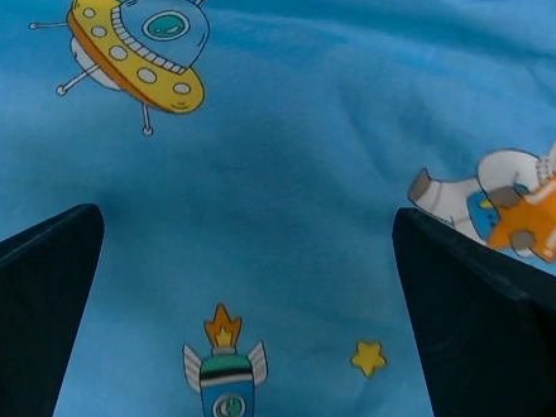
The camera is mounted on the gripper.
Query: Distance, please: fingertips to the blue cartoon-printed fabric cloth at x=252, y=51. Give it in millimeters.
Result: 53 mm.
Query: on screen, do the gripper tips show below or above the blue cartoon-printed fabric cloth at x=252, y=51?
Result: Below.
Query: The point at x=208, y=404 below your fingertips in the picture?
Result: Yes.
